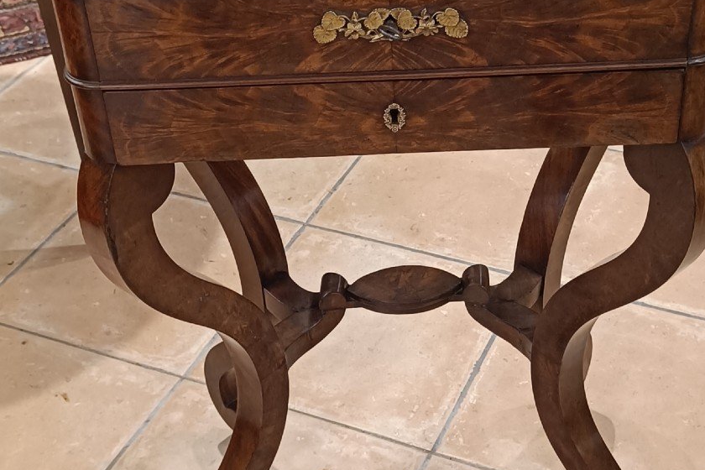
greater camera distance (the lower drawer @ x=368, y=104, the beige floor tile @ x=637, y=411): The beige floor tile.
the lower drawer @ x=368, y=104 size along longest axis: 47 cm.
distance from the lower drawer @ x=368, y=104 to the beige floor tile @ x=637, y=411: 70 cm.
